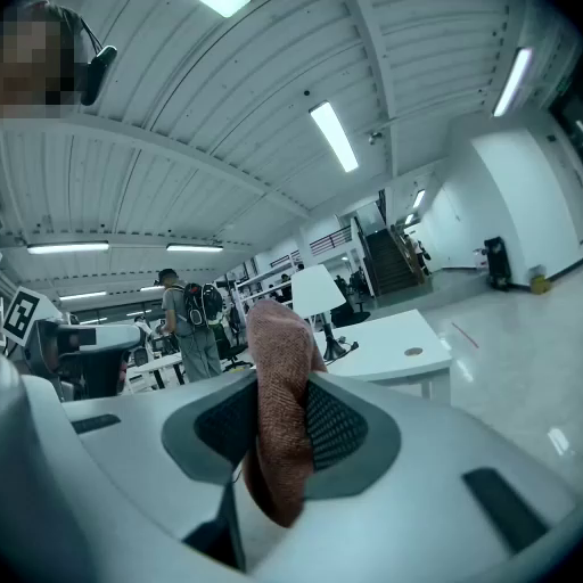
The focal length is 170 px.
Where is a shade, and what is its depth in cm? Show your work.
Position in the image: (315, 292)
Endpoints: (302, 269), (322, 311)
Size in pixels = sqrt((322 - 302)^2 + (311 - 269)^2) = 47 px
Physical size ≈ 17.9 cm
Distance = focal length * physical size / size in pixels = 170 * 17.9 / 47 = 64.7 cm
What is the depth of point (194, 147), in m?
1.497
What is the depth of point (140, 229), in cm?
244.6
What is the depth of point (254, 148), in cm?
181.3
